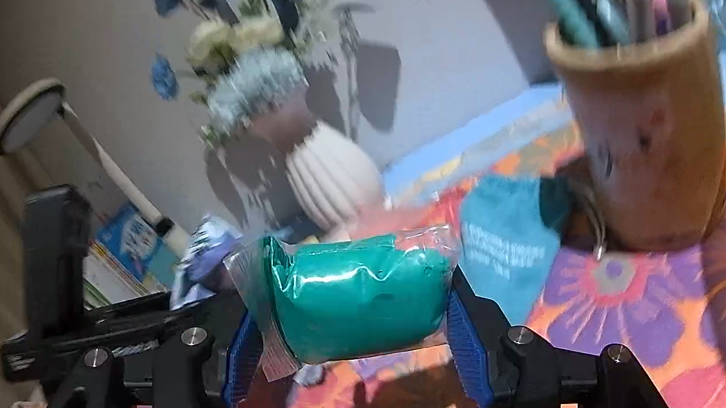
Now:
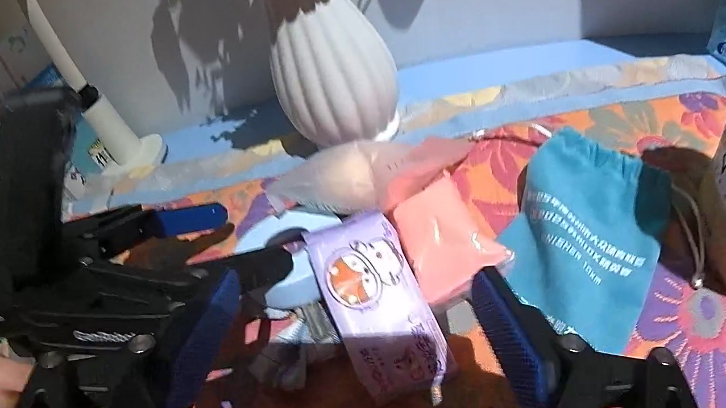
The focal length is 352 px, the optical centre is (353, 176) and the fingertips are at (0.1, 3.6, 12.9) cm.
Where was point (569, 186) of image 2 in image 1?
[491, 216]
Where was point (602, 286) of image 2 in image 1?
[511, 278]
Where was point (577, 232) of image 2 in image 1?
[492, 246]
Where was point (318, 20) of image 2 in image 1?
[309, 151]
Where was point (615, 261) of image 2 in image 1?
[522, 257]
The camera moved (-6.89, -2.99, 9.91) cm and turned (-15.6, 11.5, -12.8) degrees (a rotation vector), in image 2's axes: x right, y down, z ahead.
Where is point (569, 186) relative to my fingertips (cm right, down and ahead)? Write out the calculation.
Same point in image 1: (491, 216)
Lens distortion: too large to triangulate
Estimated depth ~ 16.4 cm
Right of the camera ~ 11.6 cm
Down from the camera ~ 0.5 cm
Offset = (right, down, depth) - fingertips = (11.6, 0.5, 16.4) - (0.1, 3.6, 12.9) = (11.5, -3.1, 3.5) cm
Is that point where the fingertips would close? no
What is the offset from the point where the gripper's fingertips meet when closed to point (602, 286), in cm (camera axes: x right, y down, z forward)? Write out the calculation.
Same point in image 1: (511, 278)
Lens distortion: too large to triangulate
Estimated depth ~ 12.6 cm
Right of the camera ~ 11.4 cm
Down from the camera ~ 5.0 cm
Offset = (right, down, depth) - fingertips = (11.4, 5.0, 12.6) - (0.1, 3.6, 12.9) = (11.3, 1.4, -0.3) cm
Is that point where the fingertips would close? no
